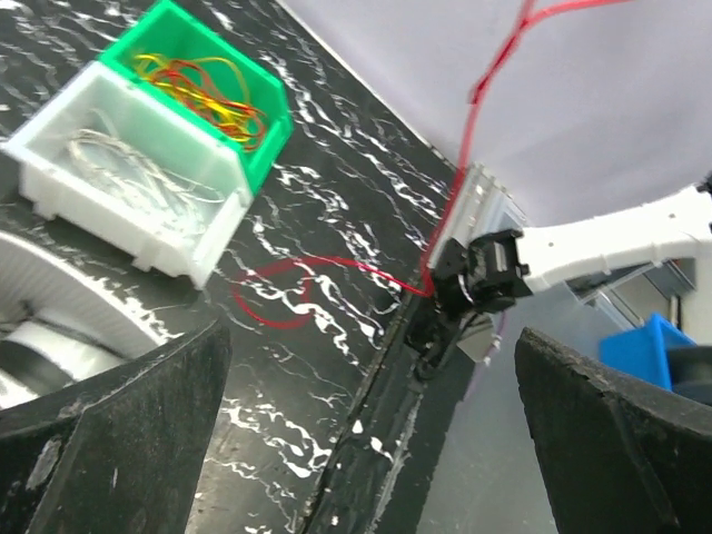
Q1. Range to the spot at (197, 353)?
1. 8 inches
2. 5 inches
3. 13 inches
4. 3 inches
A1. 2

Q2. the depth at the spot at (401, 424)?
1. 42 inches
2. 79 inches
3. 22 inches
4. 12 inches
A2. 3

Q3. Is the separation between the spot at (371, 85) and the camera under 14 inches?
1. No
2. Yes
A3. 1

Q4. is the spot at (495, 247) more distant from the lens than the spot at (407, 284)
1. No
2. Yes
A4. 1

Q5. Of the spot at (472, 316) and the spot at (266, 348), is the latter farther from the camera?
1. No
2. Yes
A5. 1

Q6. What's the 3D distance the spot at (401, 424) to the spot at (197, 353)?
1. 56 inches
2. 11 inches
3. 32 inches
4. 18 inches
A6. 4

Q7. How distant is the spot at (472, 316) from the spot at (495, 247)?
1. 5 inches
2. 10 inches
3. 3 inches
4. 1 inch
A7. 1

